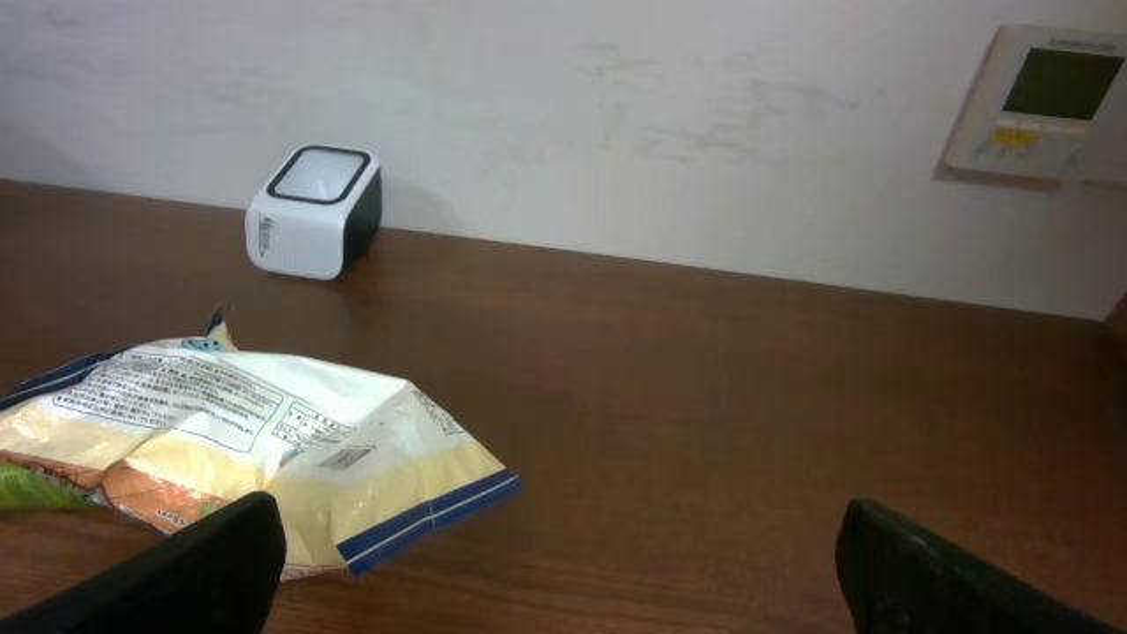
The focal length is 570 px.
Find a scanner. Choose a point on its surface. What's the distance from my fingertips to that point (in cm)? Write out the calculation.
Where the fingertips would meet: at (557, 524), depth ~ 9.5 cm
Scanner: at (314, 212), depth ~ 49.3 cm
Ahead = object depth - fingertip depth = 49.3 - 9.5 = 39.8 cm
Right of the fingertips ~ -21.1 cm
Down from the fingertips ~ -12.4 cm
Distance = sqrt(ahead**2 + right**2 + down**2) = sqrt(39.8**2 + (-21.1)**2 + (-12.4)**2) = 46.7 cm
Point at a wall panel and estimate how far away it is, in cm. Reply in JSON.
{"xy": [1048, 97], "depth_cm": 50.6}
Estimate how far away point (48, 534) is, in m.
0.27
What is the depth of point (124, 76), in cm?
58.2
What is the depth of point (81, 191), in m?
0.64
